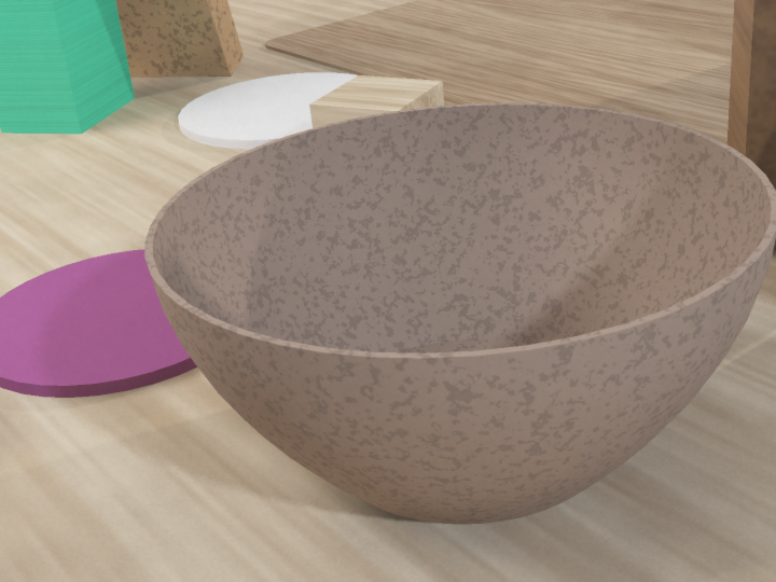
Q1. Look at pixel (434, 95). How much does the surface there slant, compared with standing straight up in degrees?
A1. around 0 degrees

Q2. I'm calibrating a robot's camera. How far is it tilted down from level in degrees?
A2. around 27 degrees

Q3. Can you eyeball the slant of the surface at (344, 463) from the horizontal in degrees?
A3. around 61 degrees

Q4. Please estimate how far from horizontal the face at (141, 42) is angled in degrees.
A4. around 73 degrees

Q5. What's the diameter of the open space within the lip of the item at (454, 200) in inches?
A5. around 5.4 inches

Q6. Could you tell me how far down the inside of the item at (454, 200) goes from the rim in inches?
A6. around 2.3 inches

